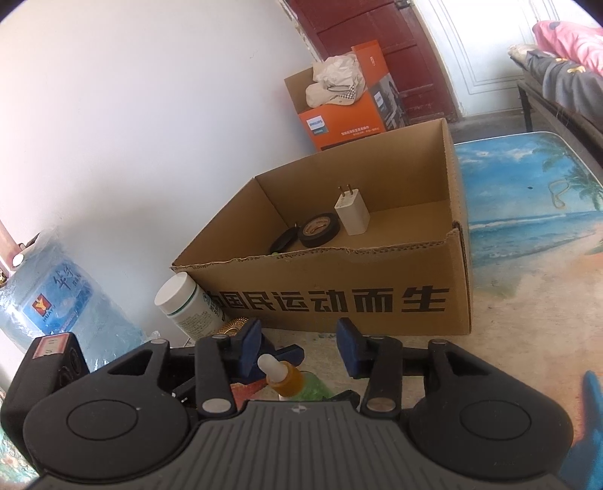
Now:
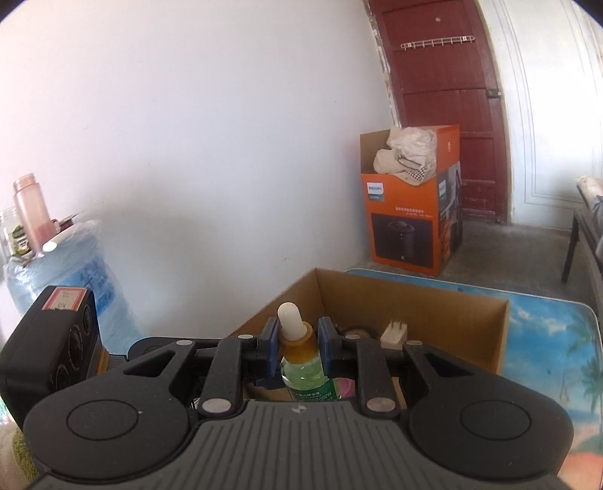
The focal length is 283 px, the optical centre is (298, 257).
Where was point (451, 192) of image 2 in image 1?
[390, 102]
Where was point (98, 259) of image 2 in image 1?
[67, 261]
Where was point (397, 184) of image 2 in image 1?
[334, 110]
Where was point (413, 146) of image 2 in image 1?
[339, 72]
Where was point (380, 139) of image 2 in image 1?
[306, 78]
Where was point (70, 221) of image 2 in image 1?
[34, 240]
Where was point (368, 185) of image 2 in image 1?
[308, 122]
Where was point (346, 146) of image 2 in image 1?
[275, 95]
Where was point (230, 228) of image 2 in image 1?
[187, 201]
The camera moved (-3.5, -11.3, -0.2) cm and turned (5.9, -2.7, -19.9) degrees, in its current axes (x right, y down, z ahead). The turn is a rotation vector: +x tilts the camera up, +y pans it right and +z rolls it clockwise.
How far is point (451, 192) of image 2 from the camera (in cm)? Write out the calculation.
In image 1: (390, 102)
Lens distortion: too large to triangulate
Estimated depth ≈ 122.9 cm
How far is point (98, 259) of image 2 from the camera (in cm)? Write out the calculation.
In image 1: (67, 261)
Lens distortion: too large to triangulate
Estimated depth ≈ 47.5 cm
